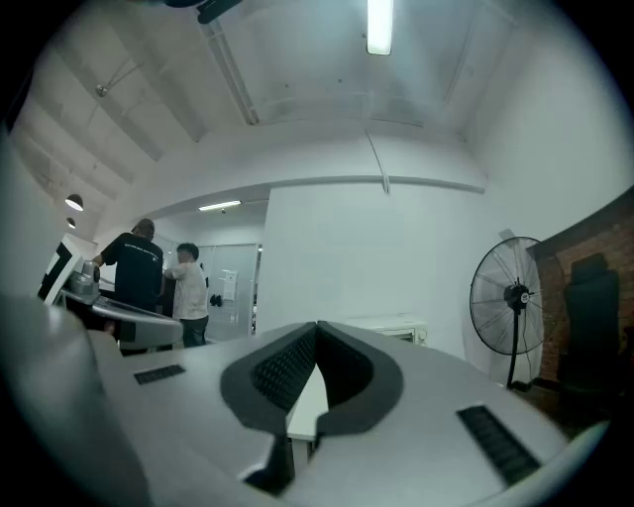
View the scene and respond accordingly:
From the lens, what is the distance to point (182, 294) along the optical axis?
117.8 cm

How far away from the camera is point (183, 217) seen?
371.2 cm

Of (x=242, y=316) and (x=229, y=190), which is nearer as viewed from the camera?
(x=229, y=190)

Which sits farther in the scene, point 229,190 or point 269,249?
point 229,190

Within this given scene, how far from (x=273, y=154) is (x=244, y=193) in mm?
495

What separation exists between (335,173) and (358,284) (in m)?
0.91

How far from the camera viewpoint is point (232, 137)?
1.57 m

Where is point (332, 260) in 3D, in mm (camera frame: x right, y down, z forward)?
(101, 70, 1023)

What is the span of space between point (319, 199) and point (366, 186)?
410 mm

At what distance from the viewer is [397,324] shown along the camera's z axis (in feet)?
2.07

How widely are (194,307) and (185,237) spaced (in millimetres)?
3601

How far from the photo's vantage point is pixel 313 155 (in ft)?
4.15

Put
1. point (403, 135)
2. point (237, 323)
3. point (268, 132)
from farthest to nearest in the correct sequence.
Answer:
point (237, 323), point (268, 132), point (403, 135)

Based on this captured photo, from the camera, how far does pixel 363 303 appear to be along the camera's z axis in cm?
92.1

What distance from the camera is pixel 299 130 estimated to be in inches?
55.88

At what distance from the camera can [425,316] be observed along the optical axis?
33.06 inches

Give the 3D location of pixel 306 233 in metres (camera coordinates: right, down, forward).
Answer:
(-0.083, -0.132, 1.104)
